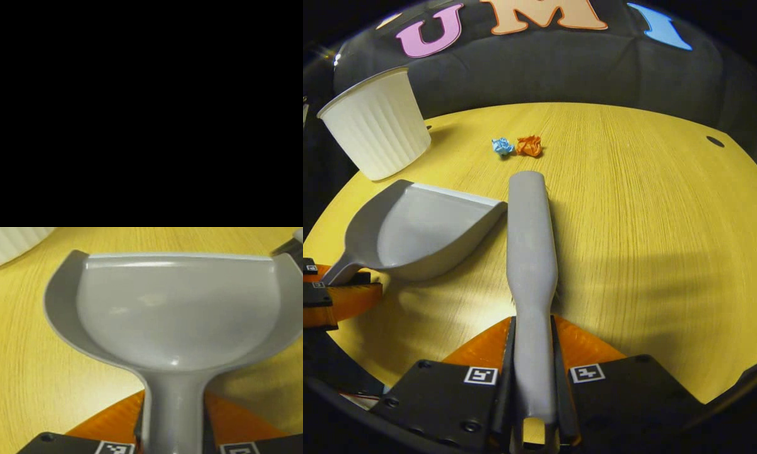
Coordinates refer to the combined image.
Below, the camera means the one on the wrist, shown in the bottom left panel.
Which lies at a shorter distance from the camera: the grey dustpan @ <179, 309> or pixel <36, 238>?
the grey dustpan @ <179, 309>
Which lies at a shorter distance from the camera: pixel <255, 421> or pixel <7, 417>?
pixel <255, 421>
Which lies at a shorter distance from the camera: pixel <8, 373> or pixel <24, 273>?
pixel <8, 373>
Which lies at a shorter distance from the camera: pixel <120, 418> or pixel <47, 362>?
pixel <120, 418>
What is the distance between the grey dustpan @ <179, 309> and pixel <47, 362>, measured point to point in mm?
124 mm
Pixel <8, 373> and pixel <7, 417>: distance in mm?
45 mm
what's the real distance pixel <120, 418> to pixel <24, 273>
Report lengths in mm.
237 mm
